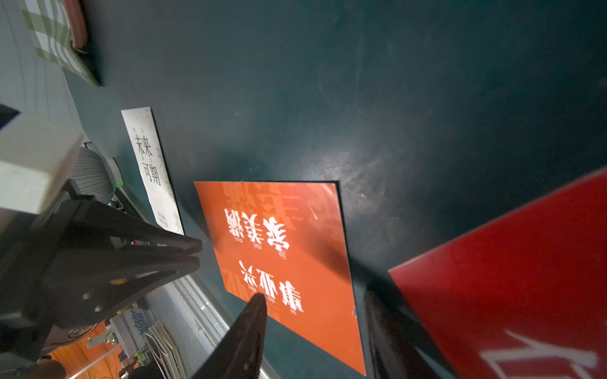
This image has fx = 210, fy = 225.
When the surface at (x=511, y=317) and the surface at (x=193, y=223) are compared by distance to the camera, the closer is the surface at (x=511, y=317).
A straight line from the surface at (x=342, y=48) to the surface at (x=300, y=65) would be 2.0 cm long.
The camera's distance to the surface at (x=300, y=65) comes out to 8.9 cm.
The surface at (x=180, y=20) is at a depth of 13.4 cm.
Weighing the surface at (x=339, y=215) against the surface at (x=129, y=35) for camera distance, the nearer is the surface at (x=339, y=215).
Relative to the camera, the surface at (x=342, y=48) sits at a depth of 7.6 cm.
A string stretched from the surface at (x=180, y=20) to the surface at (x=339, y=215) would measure 15.0 cm.
